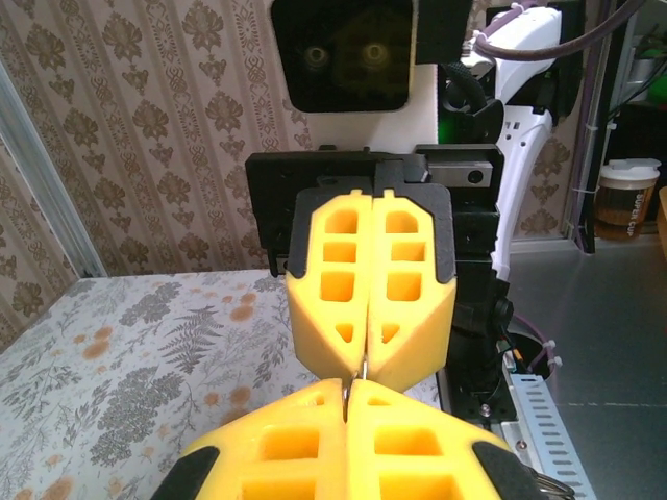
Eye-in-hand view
> What's the depth of the point at column 272, row 390 in this frame?
Options: 0.86 m | 0.54 m
0.54 m
> Is the distance from the camera to the point at column 125, row 302 smaller than the distance from the camera to the point at column 130, row 443?
Options: No | Yes
No
> Is the point at column 42, row 404 nearer than 1 m to the camera or not?
Options: Yes | No
Yes
> Which is the far one, the point at column 560, row 390 or the point at column 371, row 32?
Options: the point at column 371, row 32 | the point at column 560, row 390
the point at column 560, row 390
